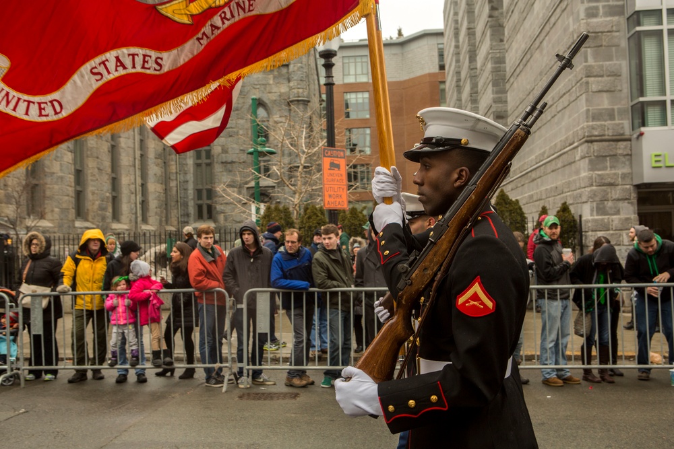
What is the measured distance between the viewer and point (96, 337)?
8.12 meters

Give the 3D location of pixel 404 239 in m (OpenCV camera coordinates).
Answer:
(0.26, 0.06, 2.53)

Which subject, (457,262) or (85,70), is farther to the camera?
(85,70)

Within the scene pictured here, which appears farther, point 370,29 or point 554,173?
point 554,173

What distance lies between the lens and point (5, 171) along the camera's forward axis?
4.16 m

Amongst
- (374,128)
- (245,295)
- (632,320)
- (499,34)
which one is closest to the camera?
(245,295)

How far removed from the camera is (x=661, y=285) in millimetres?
7656

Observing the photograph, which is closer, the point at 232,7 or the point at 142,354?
the point at 232,7

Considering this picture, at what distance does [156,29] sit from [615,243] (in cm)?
1104

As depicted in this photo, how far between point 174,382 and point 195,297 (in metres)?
1.12

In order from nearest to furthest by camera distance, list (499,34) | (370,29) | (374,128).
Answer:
(370,29)
(499,34)
(374,128)

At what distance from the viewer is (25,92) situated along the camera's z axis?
163 inches

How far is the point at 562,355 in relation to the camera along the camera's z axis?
25.3 ft

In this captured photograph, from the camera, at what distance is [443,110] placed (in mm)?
2236

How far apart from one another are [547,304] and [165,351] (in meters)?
4.89

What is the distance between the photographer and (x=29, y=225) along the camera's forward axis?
1578 centimetres

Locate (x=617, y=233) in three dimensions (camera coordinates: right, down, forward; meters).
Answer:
(5.66, 0.19, 13.06)

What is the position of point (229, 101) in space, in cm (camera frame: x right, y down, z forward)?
(-91, -104, 545)

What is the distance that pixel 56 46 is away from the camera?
423 centimetres

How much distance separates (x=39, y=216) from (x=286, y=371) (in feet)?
35.3

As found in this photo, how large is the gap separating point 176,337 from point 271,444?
5728 mm

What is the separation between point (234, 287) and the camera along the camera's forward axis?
328 inches

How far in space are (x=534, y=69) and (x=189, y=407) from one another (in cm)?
1528
